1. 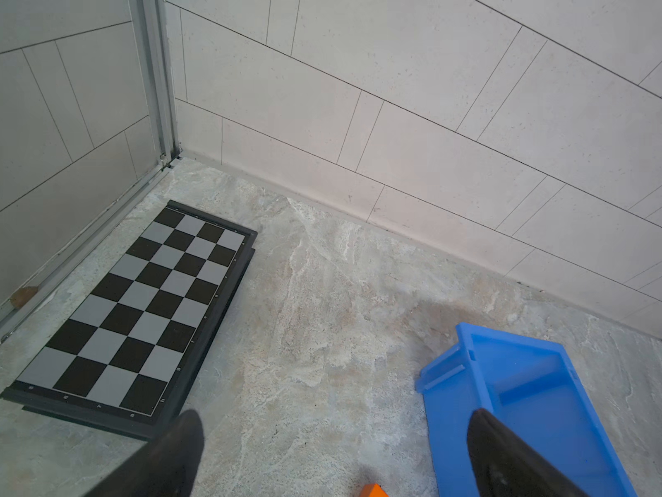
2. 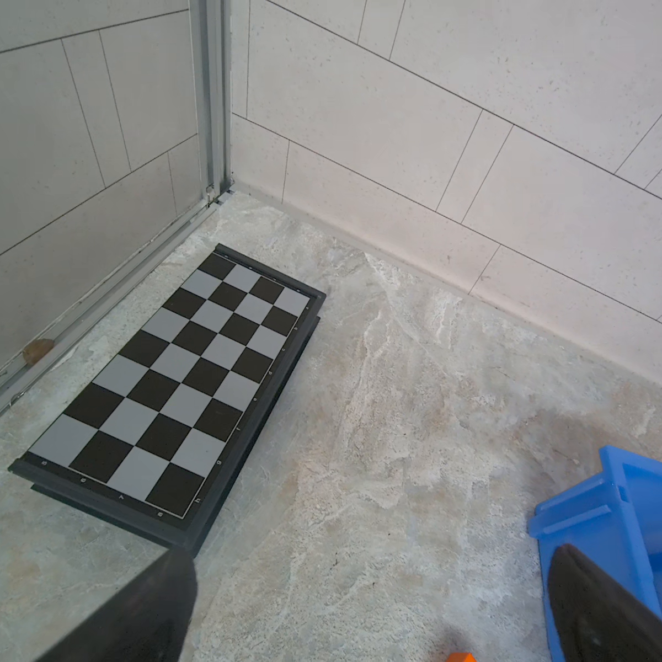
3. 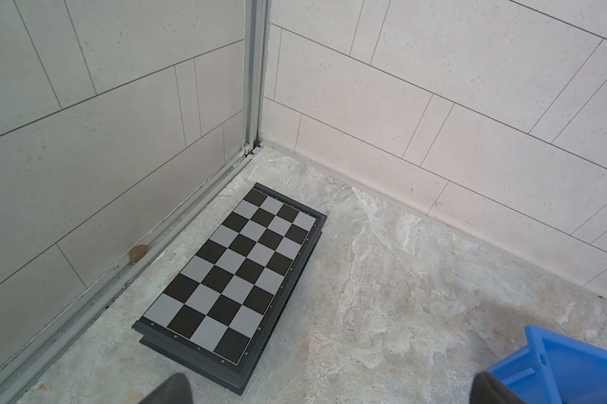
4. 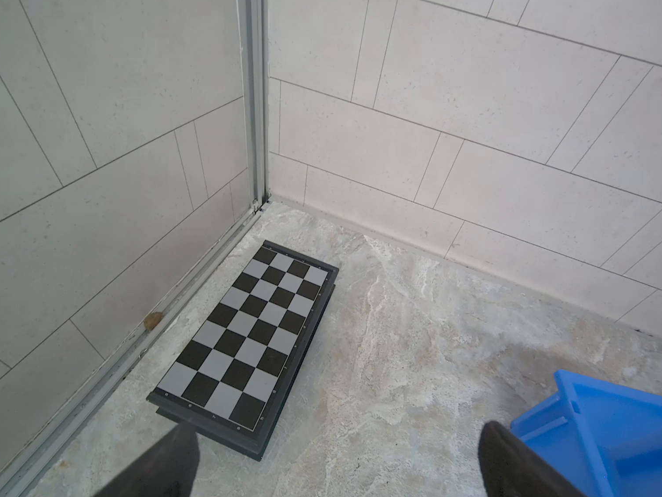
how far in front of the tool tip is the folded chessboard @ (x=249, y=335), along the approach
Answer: About 204 mm
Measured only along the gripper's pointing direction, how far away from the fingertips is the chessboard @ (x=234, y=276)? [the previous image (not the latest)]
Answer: About 208 mm
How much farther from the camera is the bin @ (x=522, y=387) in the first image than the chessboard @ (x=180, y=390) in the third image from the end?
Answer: 89 mm
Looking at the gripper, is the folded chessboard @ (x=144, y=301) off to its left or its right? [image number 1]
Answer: Left
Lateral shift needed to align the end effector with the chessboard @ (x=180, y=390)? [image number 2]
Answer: Left: 151 mm
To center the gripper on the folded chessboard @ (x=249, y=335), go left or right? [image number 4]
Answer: Left
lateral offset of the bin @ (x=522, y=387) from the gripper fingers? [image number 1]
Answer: Right: 246 mm
